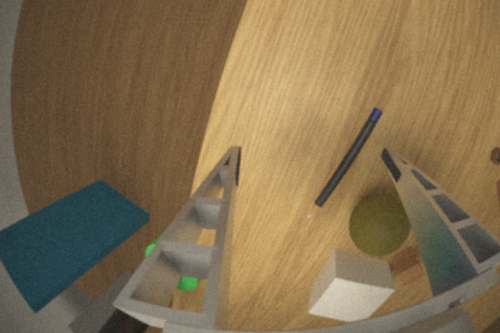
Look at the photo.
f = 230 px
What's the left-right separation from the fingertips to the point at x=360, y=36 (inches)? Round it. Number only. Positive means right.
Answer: 2
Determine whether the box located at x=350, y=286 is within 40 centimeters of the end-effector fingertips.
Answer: Yep.
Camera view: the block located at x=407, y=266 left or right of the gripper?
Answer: right
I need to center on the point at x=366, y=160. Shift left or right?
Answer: right
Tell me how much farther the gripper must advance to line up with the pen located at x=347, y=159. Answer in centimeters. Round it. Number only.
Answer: 5
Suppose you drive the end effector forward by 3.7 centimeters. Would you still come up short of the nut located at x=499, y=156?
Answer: Nope.
